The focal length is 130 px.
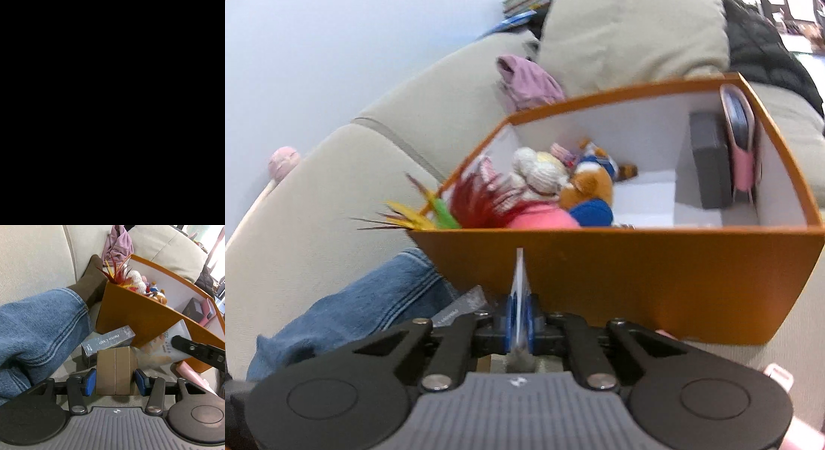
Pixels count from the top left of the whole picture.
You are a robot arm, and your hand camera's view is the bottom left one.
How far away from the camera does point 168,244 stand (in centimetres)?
47.2

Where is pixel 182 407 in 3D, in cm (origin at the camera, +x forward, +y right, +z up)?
(5.6, 3.8, -3.8)

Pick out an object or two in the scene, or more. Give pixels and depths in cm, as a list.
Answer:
- orange storage box [143, 317]: 20.5 cm
- white lotion tube [169, 344]: 16.9 cm
- small brown cardboard box [114, 370]: 13.2 cm

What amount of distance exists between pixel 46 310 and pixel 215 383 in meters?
0.444

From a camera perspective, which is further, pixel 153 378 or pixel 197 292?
pixel 197 292

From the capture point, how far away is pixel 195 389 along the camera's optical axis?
7.1 cm

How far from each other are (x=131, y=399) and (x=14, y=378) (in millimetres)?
188

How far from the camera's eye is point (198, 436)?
34mm

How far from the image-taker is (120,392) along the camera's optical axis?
121mm

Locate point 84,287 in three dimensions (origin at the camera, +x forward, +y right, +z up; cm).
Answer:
(29.4, -6.9, 12.1)

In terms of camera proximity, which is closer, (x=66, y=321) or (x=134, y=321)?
(x=66, y=321)

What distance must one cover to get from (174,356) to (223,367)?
0.270ft

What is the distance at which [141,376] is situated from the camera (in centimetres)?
11.0

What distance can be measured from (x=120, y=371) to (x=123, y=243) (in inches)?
20.89

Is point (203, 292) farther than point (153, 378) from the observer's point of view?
Yes

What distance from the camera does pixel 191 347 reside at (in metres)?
0.133

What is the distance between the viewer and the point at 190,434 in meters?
0.037

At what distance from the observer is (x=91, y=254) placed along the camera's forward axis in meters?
0.400
